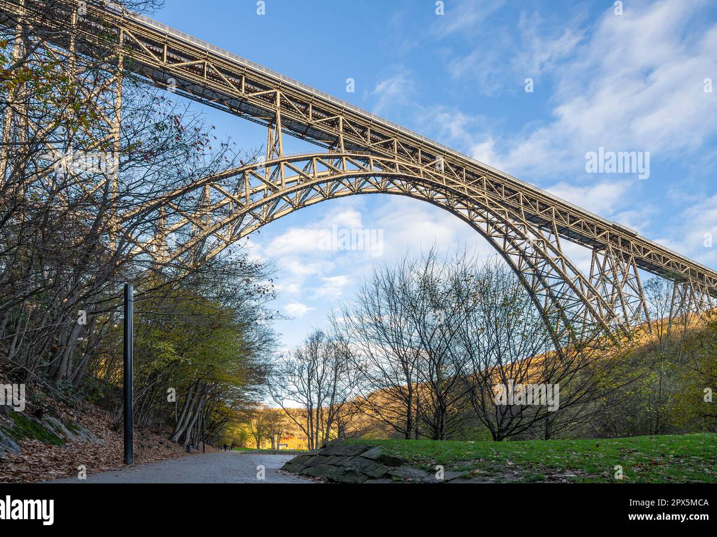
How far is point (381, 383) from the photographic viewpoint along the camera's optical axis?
50.1 ft

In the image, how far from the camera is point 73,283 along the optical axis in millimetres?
8877

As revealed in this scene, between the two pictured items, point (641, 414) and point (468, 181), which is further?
point (468, 181)

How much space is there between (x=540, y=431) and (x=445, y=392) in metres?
4.51

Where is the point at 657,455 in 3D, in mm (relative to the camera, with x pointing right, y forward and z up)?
(4731, 7319, -2954)

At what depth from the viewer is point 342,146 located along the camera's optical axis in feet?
71.4

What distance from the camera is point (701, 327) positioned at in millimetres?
30095

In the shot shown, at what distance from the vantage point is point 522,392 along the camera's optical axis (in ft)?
40.0

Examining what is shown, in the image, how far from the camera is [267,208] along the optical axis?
708 inches

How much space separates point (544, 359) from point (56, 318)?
12207mm

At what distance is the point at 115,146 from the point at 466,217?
23.8 meters

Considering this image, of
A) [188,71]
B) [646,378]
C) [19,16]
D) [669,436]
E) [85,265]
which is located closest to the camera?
[19,16]

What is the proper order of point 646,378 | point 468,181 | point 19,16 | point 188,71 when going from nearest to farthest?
point 19,16 < point 646,378 < point 188,71 < point 468,181

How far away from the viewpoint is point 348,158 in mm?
21743

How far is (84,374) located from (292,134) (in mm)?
13235

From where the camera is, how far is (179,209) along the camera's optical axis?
893cm

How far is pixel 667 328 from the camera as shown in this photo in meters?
27.2

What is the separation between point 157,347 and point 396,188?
48.8 feet

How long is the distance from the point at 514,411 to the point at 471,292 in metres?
4.14

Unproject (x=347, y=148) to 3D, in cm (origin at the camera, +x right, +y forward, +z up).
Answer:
(-57, 2374, 624)

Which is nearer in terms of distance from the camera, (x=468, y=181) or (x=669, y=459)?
(x=669, y=459)

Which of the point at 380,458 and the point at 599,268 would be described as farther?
the point at 599,268
